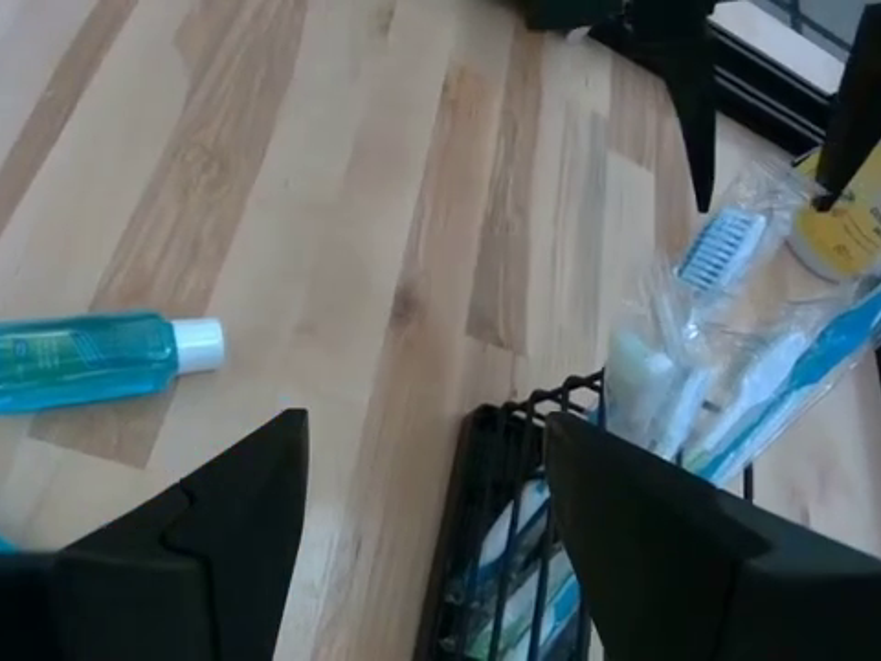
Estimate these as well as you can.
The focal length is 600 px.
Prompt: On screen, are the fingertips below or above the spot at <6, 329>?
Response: below

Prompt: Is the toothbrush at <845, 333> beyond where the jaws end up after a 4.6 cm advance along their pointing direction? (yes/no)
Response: yes

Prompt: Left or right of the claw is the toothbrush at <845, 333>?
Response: right

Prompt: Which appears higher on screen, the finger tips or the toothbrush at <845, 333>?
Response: the toothbrush at <845, 333>

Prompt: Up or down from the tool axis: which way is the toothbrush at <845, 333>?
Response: down

